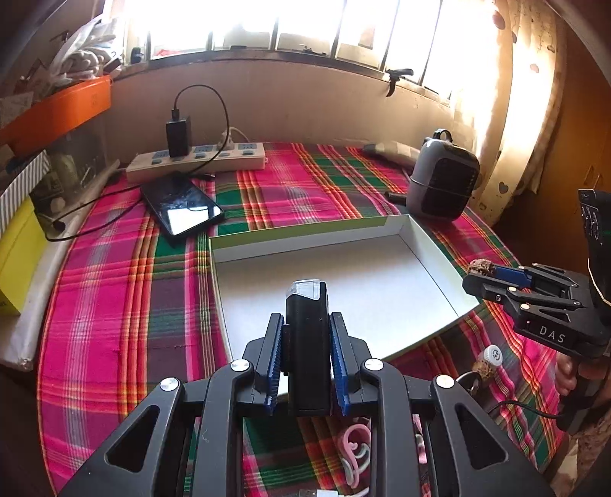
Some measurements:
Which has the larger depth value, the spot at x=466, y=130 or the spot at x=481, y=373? the spot at x=466, y=130
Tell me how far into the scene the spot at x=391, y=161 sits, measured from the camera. ~0.496 m
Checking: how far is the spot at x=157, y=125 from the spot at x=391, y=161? ~0.547 m
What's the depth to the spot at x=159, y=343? ~0.161 m
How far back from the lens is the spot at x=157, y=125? ~0.382 m
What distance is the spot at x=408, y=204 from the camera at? ~0.346 m
